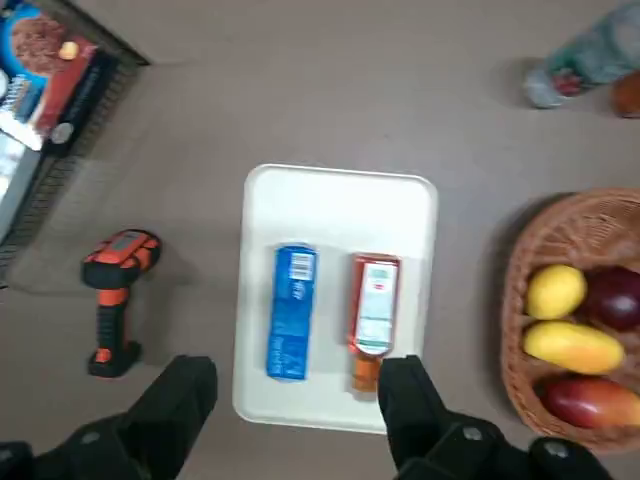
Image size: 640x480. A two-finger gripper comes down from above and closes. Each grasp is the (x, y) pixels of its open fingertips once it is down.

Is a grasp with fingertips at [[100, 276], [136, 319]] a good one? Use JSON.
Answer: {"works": false, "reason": "finger_hits_object"}

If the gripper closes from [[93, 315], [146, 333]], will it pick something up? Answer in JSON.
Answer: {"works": true}

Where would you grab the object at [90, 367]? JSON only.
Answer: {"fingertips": [[94, 301], [146, 307]]}

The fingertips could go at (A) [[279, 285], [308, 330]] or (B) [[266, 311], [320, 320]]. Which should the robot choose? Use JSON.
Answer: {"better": "B", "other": "too_narrow"}

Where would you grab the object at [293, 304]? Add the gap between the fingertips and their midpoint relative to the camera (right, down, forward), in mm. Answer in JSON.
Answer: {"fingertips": [[267, 305], [320, 310]], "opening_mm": 73, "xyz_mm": [-40, 87, 525]}

